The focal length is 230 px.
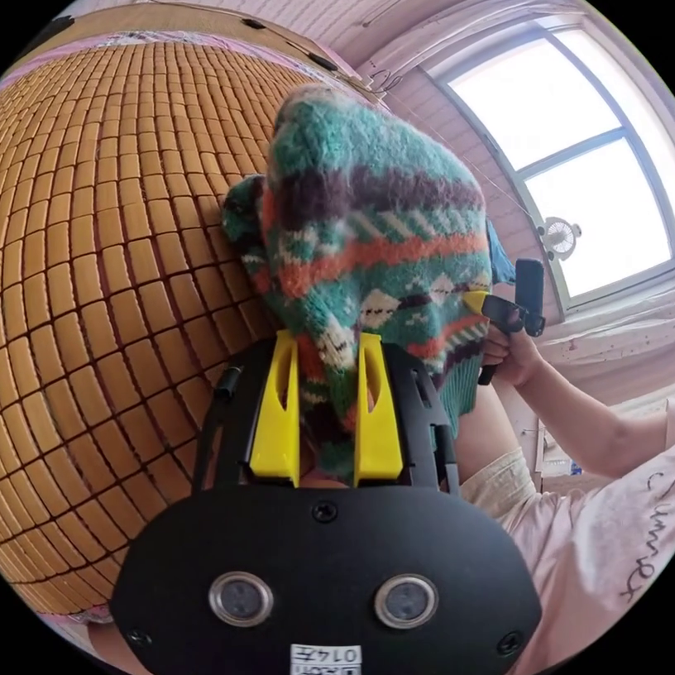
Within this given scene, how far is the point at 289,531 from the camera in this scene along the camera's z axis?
0.042 metres

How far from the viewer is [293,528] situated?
0.043 metres

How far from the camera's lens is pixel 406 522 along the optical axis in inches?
1.74

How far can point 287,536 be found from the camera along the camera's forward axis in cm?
4.1

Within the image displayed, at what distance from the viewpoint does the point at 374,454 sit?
0.067 metres

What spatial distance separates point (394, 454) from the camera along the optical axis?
6.7 centimetres

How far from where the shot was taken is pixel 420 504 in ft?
0.157

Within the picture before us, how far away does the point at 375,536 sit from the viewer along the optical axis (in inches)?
1.65

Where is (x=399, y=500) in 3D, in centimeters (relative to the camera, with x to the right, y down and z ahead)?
(1.6, 4.1, 4.9)

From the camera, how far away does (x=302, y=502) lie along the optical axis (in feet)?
0.159

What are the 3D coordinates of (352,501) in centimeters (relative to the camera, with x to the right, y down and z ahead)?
(0.4, 4.0, 4.9)
